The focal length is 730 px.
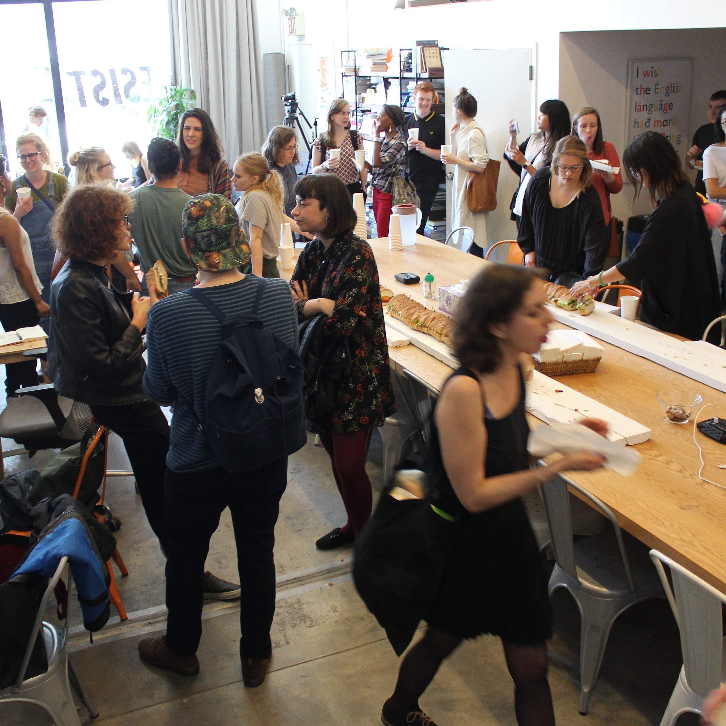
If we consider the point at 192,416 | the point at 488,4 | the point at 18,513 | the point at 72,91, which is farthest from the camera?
the point at 72,91

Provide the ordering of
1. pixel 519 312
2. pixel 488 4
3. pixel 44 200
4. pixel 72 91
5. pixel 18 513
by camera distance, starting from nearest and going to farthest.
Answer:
1. pixel 519 312
2. pixel 18 513
3. pixel 44 200
4. pixel 488 4
5. pixel 72 91

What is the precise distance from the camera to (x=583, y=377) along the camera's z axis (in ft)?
9.28

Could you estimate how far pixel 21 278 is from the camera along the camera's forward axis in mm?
3963

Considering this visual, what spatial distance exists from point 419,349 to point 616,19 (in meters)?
3.40

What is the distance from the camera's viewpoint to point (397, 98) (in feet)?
25.3

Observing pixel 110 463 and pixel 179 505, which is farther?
pixel 110 463

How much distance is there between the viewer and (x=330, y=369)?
2545 mm

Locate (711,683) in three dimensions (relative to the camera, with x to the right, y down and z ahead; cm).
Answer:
(82, 76, 172)

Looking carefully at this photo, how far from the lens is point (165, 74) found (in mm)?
9664

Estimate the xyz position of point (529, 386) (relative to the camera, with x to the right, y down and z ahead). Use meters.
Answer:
(0.61, 0.09, 2.67)

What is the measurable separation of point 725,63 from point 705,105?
395 mm

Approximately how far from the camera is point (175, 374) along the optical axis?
74.7 inches

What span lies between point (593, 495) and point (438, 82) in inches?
236

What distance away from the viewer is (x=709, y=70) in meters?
6.46

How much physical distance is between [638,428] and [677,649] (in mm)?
766

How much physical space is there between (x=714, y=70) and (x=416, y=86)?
2639 mm

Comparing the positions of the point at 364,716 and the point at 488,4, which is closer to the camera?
the point at 364,716

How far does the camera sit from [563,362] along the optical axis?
9.23ft

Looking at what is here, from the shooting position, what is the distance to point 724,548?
177 cm

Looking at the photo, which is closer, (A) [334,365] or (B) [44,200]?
(A) [334,365]

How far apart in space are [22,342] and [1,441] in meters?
0.53

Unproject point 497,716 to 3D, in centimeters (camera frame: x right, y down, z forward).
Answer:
(40, 105, 217)
